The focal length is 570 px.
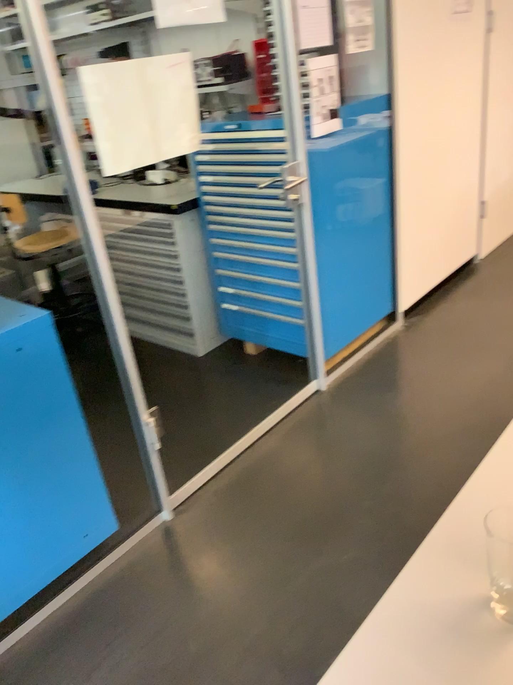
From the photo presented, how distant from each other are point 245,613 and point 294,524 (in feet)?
1.26

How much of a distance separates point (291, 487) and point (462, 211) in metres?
2.34

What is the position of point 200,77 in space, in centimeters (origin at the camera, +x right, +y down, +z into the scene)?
(-30, -139, 308)

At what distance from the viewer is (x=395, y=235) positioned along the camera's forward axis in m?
3.06

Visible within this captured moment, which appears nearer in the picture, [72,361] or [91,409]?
[91,409]

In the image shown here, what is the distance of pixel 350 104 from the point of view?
8.48 ft

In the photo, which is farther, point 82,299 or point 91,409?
point 82,299

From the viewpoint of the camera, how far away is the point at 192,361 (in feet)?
10.7

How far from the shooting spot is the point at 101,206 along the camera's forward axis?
3342mm

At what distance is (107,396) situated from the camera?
121 inches

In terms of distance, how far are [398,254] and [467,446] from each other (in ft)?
4.02

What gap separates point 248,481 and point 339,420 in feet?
1.79

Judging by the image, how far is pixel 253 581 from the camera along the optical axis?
1.83 m

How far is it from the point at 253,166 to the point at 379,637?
2242 mm

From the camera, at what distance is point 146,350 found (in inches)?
138

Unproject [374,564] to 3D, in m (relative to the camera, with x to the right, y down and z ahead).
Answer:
(0.38, 0.74, 1.83)

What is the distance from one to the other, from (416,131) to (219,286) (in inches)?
53.1

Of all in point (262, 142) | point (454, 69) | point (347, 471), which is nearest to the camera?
point (347, 471)

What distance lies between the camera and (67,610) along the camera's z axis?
5.97ft

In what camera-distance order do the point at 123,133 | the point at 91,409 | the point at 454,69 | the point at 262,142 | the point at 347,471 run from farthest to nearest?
the point at 454,69, the point at 91,409, the point at 262,142, the point at 347,471, the point at 123,133

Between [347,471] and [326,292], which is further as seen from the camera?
[326,292]

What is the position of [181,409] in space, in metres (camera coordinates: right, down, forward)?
(-0.37, 0.37, 2.83)

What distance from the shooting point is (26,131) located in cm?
428
